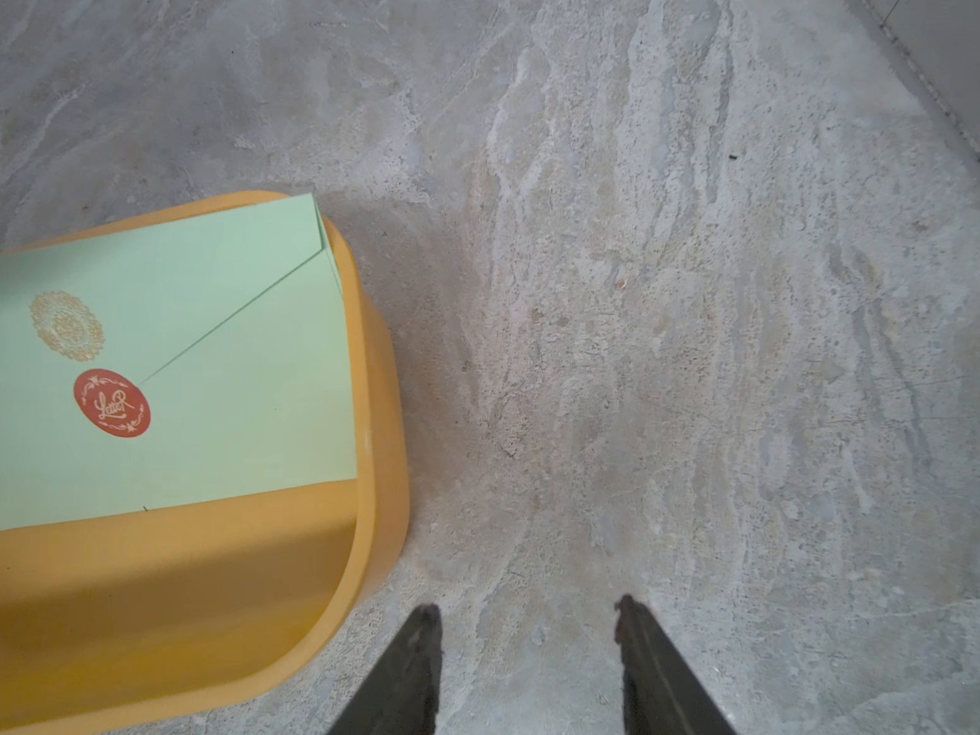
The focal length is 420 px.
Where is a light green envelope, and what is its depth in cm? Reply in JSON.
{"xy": [211, 296], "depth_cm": 15.8}
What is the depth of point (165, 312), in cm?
16.0
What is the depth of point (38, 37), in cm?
30.2
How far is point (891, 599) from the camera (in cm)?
16.8
